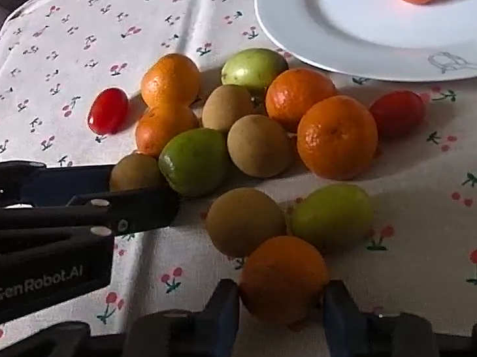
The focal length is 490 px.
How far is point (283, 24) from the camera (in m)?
0.266
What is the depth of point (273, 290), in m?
0.140
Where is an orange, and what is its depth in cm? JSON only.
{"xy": [282, 279], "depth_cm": 14.0}
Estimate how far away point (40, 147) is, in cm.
29.1
